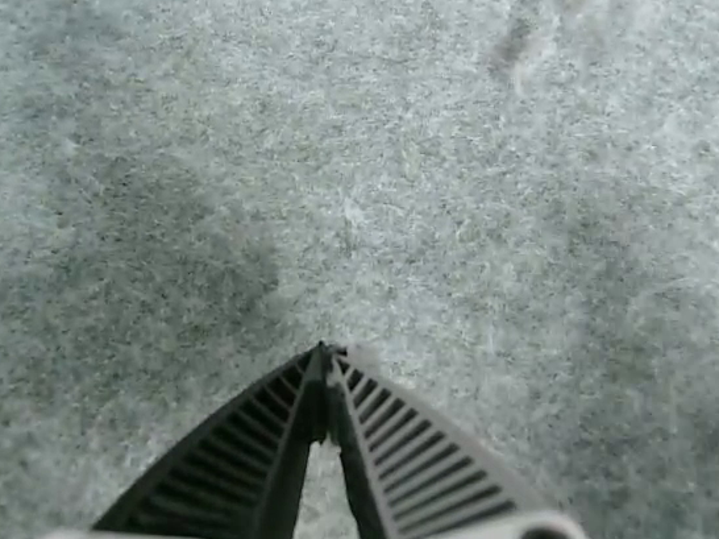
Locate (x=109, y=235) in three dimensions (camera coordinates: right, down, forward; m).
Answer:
(-0.074, -0.010, 0.176)

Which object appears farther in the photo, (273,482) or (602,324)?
(602,324)

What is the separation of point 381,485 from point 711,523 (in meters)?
0.131

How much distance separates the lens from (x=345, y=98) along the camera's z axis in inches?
7.88

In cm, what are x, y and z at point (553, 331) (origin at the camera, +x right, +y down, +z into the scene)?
(5.9, 1.9, 18.1)

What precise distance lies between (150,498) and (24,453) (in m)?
0.092

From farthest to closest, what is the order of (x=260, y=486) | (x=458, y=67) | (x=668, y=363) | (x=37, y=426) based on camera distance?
(x=458, y=67) → (x=668, y=363) → (x=37, y=426) → (x=260, y=486)

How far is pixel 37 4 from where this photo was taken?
0.658 ft

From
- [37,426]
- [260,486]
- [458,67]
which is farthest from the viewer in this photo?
[458,67]

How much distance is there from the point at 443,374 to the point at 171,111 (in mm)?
119

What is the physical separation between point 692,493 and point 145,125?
7.77 inches

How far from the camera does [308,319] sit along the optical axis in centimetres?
17.4

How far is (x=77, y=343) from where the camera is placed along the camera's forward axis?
0.165m

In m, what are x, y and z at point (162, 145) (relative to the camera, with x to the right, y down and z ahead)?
(-0.062, -0.039, 0.188)

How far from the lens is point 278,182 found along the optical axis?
18.7cm

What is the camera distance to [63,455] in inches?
6.11

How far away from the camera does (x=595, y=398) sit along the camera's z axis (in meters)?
0.175

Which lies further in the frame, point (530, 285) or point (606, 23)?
point (606, 23)

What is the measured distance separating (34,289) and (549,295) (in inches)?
5.99

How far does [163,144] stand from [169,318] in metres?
0.057

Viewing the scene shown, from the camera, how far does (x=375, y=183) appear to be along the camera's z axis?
191mm

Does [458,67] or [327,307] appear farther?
[458,67]

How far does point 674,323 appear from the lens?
0.186 m
